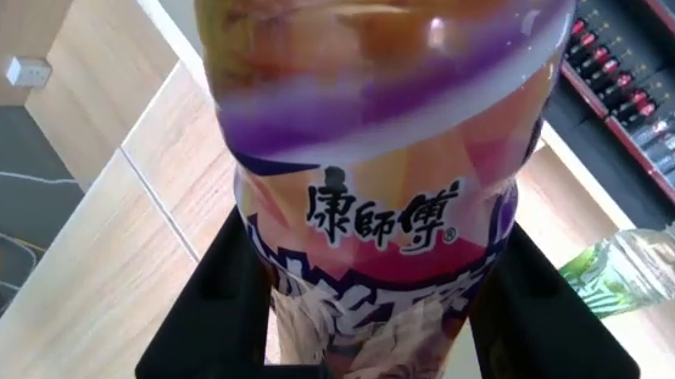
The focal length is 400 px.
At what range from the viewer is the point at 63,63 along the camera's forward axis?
1244 mm

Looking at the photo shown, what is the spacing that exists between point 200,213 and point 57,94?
128.4 cm

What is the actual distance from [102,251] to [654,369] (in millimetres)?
865

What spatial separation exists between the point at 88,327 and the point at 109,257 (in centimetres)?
15.1

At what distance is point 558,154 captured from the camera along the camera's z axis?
2.063 ft

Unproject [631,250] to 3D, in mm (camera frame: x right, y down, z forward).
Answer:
(240, 50, 327)

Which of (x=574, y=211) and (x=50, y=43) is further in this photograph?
(x=50, y=43)

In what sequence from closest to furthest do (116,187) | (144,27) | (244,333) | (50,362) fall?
(244,333) → (116,187) → (50,362) → (144,27)

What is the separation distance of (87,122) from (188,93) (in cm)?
116.6

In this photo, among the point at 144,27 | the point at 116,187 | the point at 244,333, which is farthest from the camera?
the point at 144,27

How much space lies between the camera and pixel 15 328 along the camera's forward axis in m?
0.713

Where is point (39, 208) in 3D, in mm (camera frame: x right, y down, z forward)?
(-842, 55, 1120)

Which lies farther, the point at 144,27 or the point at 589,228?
the point at 144,27

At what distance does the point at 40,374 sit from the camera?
694 millimetres

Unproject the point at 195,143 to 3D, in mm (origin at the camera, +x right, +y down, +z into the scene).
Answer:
(-130, -42, 366)

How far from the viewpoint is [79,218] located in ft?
1.644

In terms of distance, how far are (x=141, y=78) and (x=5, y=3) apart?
341 millimetres

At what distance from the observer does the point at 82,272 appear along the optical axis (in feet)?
1.735

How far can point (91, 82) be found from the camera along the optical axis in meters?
1.234

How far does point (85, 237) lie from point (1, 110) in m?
1.057

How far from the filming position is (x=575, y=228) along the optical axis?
0.680 metres

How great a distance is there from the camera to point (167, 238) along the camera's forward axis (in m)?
0.417

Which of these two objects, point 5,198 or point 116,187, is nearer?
point 116,187
